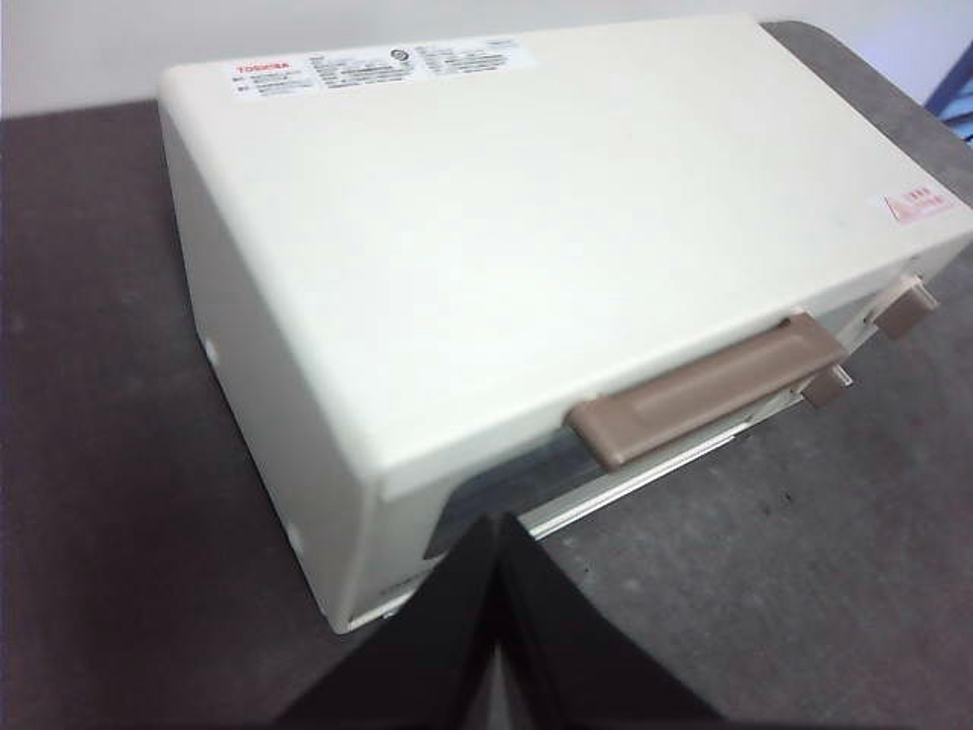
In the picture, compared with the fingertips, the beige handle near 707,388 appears higher.
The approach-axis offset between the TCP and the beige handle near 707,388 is 0.144 metres.
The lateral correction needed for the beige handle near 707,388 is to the right.
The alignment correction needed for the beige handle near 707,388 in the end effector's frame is 0.080 metres to the right and 0.031 metres down.
